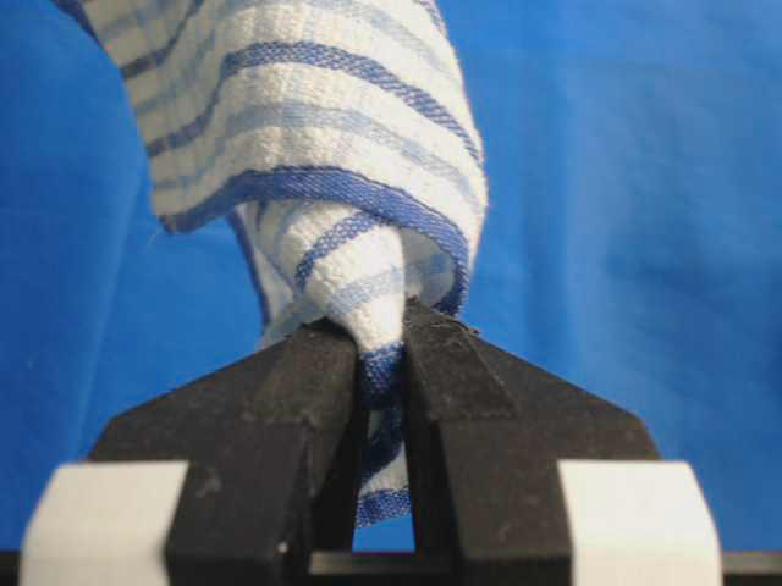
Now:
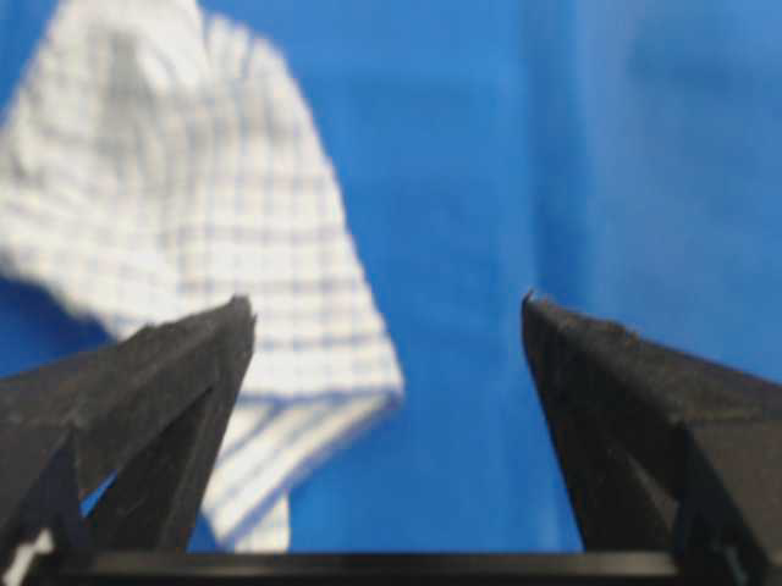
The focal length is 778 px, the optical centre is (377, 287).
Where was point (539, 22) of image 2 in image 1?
[532, 243]
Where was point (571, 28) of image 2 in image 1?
[556, 249]
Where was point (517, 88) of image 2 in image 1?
[513, 295]
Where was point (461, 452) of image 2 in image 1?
out of view
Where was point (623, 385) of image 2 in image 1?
on the gripper
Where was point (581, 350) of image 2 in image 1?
on the gripper
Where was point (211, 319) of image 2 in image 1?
on the gripper
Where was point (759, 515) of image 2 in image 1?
on the gripper
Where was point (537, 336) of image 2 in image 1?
on the gripper
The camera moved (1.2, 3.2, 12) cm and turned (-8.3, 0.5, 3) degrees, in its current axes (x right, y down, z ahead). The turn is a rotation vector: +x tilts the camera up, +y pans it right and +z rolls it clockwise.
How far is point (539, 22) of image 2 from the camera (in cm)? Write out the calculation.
Match in image 1: (532, 243)
Lens distortion: small
Without the rotation = (532, 243) rotated by (8.3, -0.5, -3) degrees = (522, 120)
Disparity in y = 120 - 22 = 98 px
Pixels from centre = 120 - 287 = -167 px
Depth = (focal length * move down - pixels from centre * move ahead) / disparity = (778 * 3.2 - (-167) * 12) / 98 = (2489.6 - (-2004)) / 98 = 4493.6 / 98 = 45.9 cm
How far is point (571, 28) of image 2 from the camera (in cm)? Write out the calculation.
Match in image 1: (556, 249)
Lens distortion: small
Without the rotation = (556, 249) rotated by (8.3, -0.5, -3) degrees = (547, 125)
Disparity in y = 125 - 28 = 97 px
Pixels from centre = 125 - 287 = -162 px
Depth = (focal length * move down - pixels from centre * move ahead) / disparity = (778 * 3.2 - (-162) * 12) / 97 = (2489.6 - (-1944)) / 97 = 4433.6 / 97 = 45.7 cm
